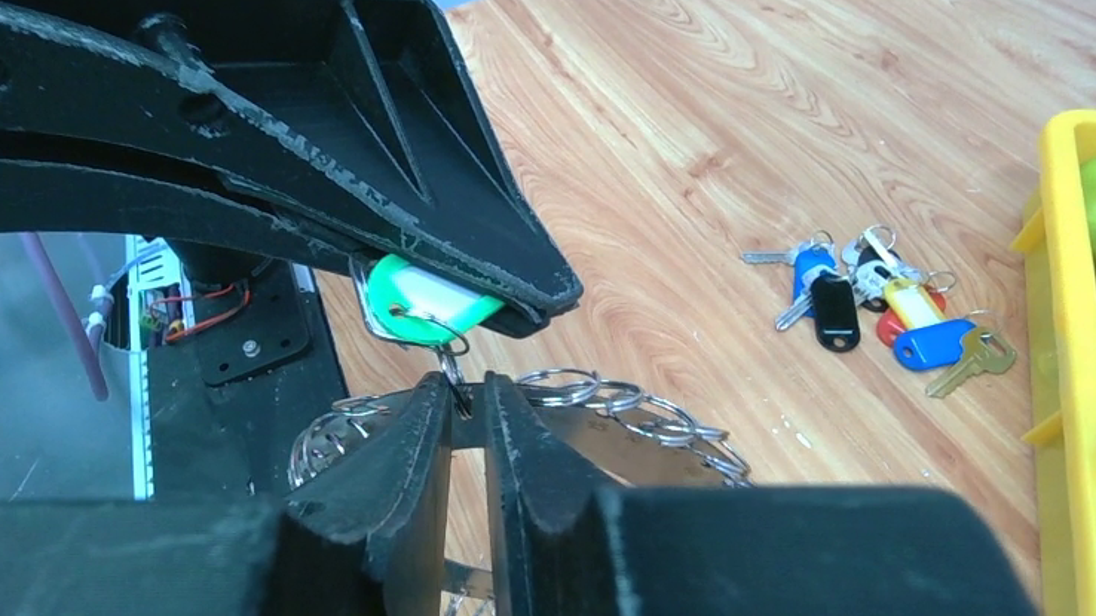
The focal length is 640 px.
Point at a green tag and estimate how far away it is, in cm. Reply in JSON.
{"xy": [406, 287], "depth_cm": 12.6}
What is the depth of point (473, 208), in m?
0.137
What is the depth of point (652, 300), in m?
0.388
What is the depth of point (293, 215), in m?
0.128
